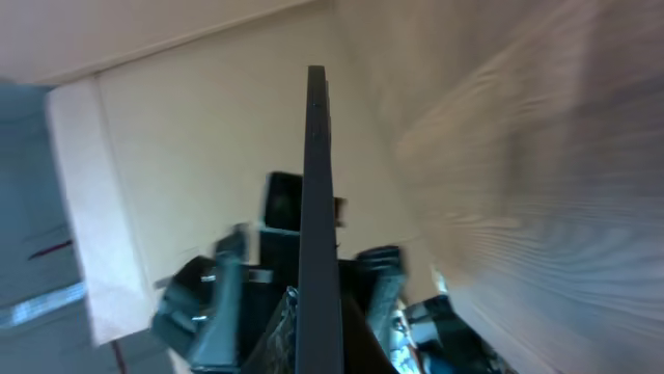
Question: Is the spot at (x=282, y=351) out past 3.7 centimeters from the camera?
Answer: yes

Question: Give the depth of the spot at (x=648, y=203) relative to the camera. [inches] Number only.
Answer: 8.1

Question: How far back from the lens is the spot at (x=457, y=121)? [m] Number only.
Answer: 0.411

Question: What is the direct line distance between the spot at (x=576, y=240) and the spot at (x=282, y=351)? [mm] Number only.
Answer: 308

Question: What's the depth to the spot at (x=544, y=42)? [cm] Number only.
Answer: 23.6

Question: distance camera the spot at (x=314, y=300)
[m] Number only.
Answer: 0.065

